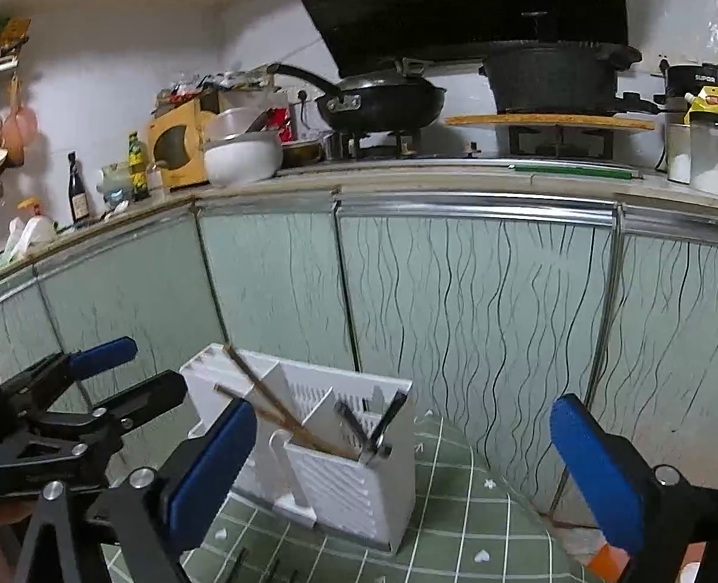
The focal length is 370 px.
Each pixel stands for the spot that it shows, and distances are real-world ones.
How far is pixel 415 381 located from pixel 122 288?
0.683 m

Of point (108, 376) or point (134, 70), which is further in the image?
point (134, 70)

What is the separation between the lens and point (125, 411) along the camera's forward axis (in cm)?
13.2

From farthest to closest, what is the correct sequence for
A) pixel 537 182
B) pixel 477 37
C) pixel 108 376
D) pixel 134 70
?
pixel 134 70 → pixel 477 37 → pixel 108 376 → pixel 537 182

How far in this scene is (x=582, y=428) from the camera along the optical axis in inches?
3.27

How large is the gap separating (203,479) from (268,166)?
0.791m

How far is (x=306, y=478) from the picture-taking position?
0.288 meters

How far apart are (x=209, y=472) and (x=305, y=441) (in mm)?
219

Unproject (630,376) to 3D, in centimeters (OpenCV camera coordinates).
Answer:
(39.7, 12.6, 42.0)

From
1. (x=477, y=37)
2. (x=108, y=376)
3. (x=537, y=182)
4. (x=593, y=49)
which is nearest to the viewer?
(x=537, y=182)

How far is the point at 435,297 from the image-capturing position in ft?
1.910

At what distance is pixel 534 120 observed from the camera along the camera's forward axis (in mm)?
536

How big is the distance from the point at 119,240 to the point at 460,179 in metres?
0.724

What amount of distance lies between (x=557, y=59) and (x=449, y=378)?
2.081ft

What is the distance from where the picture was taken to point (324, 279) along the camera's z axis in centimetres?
70.2

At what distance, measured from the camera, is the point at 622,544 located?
5.0 cm

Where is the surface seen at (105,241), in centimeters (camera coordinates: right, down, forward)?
(-57.0, -11.3, 67.0)

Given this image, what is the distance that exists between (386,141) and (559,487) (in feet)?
3.185

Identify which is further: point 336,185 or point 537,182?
point 336,185

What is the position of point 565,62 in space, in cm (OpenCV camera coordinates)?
(36.6, -43.2, 49.9)

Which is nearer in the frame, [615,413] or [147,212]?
[615,413]

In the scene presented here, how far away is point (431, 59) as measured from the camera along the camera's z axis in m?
0.917

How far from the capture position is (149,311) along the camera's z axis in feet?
2.588
